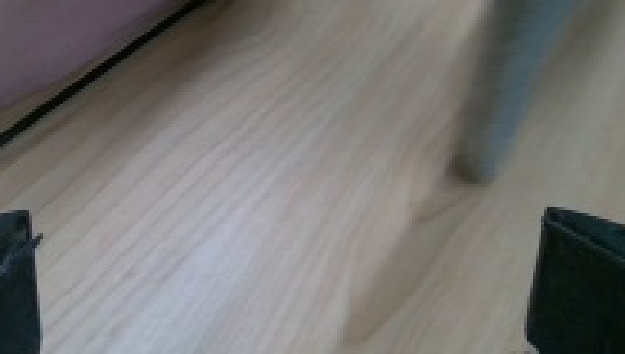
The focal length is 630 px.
depth of the surface at (x=188, y=289) (m): 0.185
which nearer the surface at (x=15, y=194) or the surface at (x=488, y=153): surface at (x=15, y=194)
the surface at (x=496, y=113) / the surface at (x=488, y=168) distance (m): 0.030
more distant of the surface at (x=488, y=168) / the surface at (x=324, y=18): surface at (x=324, y=18)
